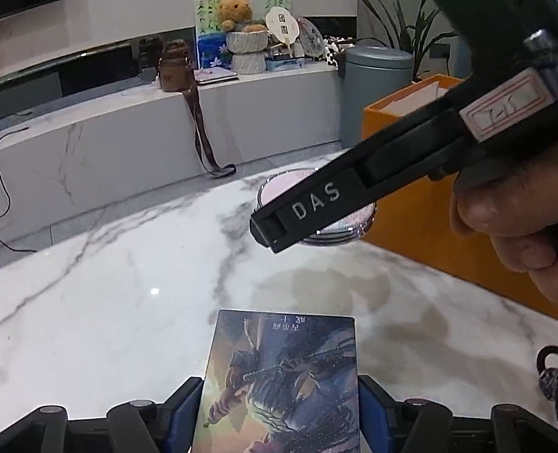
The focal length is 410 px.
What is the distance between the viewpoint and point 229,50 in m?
1.42

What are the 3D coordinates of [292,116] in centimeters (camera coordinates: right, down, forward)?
(4.7, -40.8, 147.6)

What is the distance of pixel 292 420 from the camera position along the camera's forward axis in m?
0.11

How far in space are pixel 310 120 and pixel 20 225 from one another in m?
1.08

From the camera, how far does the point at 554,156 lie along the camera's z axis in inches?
4.45

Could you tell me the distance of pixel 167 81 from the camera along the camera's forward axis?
124.8cm

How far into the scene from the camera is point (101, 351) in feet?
0.84

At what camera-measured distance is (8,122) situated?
121.5 centimetres

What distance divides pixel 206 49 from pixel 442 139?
1489 mm

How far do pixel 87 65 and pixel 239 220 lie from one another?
1263 millimetres

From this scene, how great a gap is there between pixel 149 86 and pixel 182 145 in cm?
28.5

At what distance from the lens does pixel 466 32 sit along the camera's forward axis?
0.12m

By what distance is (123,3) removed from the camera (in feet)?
3.97

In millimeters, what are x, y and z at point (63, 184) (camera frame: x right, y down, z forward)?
(-665, -150, 1153)

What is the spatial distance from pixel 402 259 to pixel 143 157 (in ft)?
3.62

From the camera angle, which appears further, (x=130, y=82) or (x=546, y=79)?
(x=130, y=82)

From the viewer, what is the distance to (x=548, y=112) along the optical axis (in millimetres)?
103

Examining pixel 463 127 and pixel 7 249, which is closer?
pixel 463 127

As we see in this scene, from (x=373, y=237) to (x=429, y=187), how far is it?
7.4 cm

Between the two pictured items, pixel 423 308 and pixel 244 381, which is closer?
pixel 244 381

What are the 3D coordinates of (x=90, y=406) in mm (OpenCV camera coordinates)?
(-118, 108, 219)

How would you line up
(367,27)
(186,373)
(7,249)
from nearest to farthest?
(186,373) < (7,249) < (367,27)

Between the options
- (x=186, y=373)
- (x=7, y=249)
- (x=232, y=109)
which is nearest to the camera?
(x=186, y=373)
